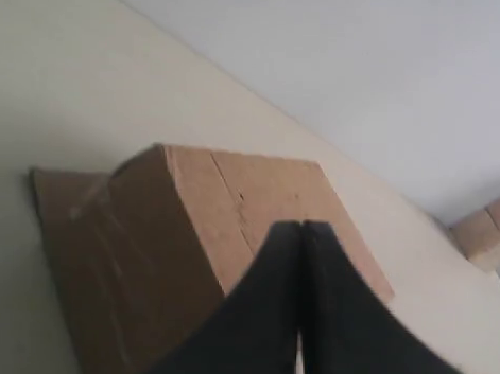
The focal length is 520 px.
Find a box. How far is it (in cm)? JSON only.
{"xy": [150, 241], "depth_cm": 28.7}
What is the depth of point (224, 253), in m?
0.281
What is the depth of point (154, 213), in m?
0.290
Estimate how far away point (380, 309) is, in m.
0.081
